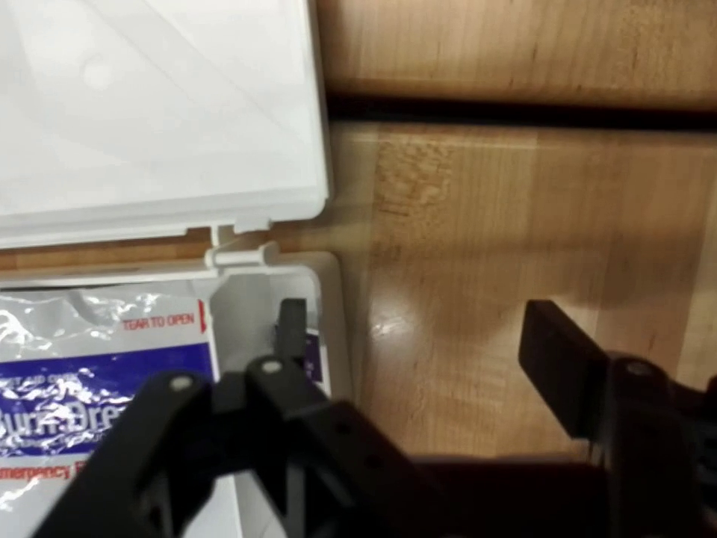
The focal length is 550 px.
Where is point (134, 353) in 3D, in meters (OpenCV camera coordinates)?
(-0.083, 0.032, 0.198)

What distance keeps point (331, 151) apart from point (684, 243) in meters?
0.12

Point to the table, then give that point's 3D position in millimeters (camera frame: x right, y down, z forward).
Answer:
[474,194], at (41, -26, 196)

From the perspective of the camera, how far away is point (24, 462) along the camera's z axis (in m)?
0.20

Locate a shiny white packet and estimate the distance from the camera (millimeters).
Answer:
[56, 419], 198 millimeters

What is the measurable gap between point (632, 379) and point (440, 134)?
0.11 m

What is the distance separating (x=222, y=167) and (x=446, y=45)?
92mm

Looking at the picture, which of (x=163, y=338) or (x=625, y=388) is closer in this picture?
(x=625, y=388)

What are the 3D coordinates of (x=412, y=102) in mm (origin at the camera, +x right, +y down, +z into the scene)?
(19, -60, 200)

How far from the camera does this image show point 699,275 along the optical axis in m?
0.19

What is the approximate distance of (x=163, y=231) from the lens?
0.21 meters

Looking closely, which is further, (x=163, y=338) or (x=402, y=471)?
(x=163, y=338)

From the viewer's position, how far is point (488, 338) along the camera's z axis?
206mm

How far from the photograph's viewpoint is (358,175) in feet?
0.66

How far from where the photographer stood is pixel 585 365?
0.435 feet

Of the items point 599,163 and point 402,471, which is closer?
point 402,471

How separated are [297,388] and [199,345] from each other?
10.1 cm

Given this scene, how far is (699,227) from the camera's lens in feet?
0.61

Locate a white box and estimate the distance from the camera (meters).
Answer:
(337, 329), 0.208 meters

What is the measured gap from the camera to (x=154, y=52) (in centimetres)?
20.3
